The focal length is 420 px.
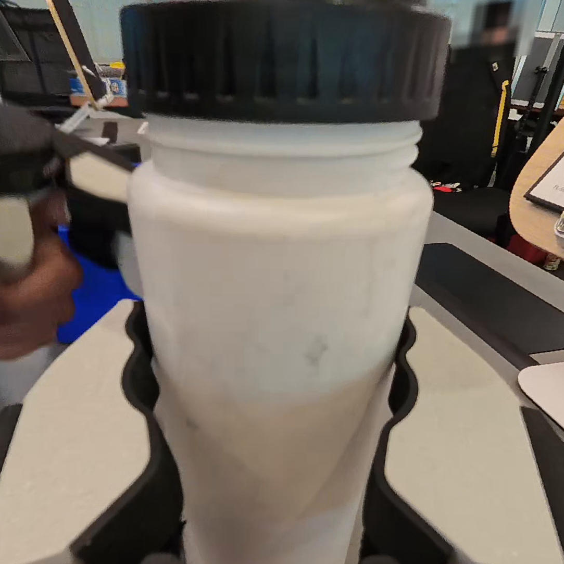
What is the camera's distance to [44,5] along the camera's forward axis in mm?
4383

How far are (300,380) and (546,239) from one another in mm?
251

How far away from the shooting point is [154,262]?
0.295 feet

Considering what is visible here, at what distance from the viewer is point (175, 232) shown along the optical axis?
8.2cm

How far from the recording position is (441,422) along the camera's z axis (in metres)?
0.08

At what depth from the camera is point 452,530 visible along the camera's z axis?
0.06m

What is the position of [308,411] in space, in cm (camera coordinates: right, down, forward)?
(0.7, 3.2, 9.6)

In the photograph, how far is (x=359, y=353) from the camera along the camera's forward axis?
0.09 m

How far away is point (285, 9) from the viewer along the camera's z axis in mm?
67

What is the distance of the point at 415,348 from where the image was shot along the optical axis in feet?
0.34

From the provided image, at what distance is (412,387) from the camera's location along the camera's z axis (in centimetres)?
9.1

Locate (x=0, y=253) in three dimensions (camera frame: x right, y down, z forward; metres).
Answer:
(-0.123, -0.010, 0.185)

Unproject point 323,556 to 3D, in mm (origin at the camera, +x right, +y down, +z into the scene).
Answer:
(14, 92, 126)
